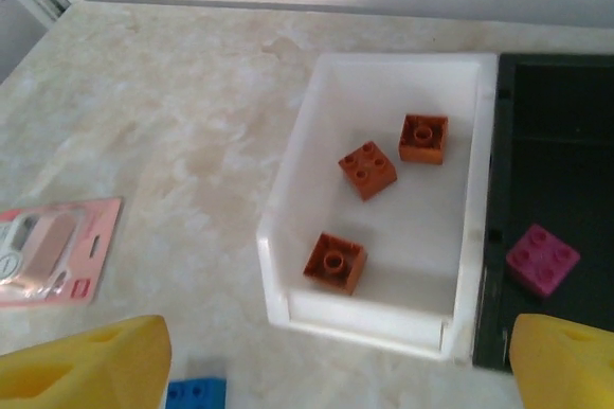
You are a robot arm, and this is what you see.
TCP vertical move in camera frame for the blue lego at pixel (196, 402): down
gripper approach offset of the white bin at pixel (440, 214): 188 mm
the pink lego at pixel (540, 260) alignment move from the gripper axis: right: 120 mm, then down: 78 mm
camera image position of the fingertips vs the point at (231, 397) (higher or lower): higher
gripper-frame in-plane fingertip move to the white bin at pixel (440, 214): right: 73 mm, then down: 80 mm
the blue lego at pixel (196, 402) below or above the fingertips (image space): below
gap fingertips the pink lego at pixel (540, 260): 195 mm
